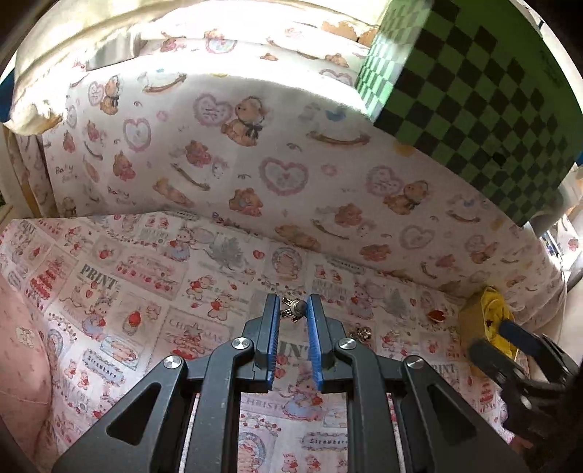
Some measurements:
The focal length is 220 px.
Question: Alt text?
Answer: A dark two-fingered gripper reaches over a cloth printed with cartoon characters, with small shiny trinkets lying on it.

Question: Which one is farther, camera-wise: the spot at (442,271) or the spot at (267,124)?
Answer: Looks like the spot at (442,271).

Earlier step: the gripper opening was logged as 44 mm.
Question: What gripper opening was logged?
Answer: 44 mm

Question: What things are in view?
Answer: Printed cloths, small shiny trinkets, a green checkered object, a yellow object, black gripper parts

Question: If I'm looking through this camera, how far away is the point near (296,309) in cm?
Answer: It's 13.0 cm away.

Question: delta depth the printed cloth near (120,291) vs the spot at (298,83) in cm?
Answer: Close to 2.7 cm.

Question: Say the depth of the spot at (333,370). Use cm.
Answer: Close to 6.6 cm.

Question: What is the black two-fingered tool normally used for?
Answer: It is used for grasping and moving objects.

